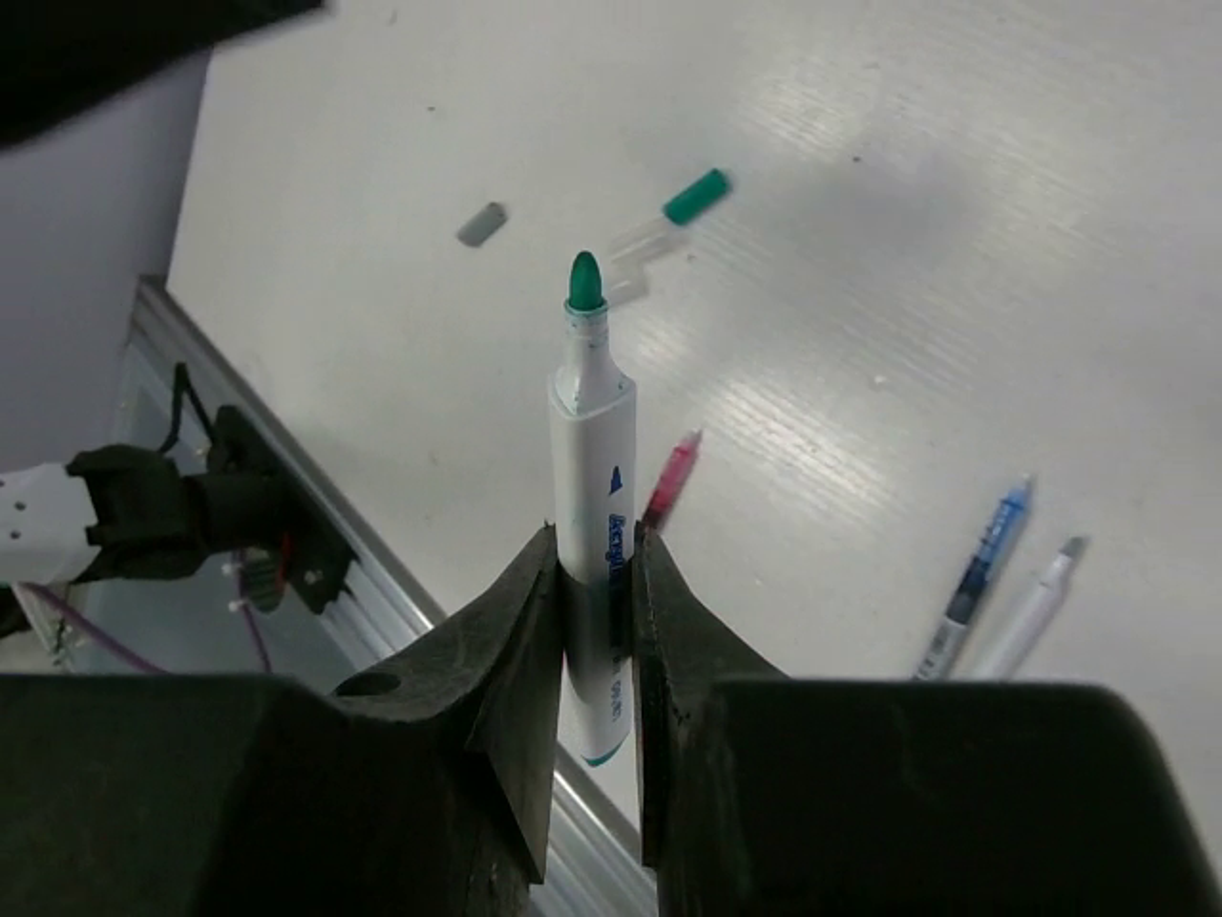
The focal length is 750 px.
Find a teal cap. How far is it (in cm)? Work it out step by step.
Location: (711, 186)
Edge pixels: (669, 219), (725, 176)
Span in pixels = sqrt((725 - 669)**2 + (219 - 176)**2) = 71 px
Actual span ~ 3.2 cm
Distance = focal length * actual span / span in pixels = 750 * 3.2 / 71 = 33.8 cm
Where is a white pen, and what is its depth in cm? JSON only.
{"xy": [1041, 602], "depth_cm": 28.2}
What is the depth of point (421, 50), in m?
0.460
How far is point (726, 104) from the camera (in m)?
0.344
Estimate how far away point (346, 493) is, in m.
0.552
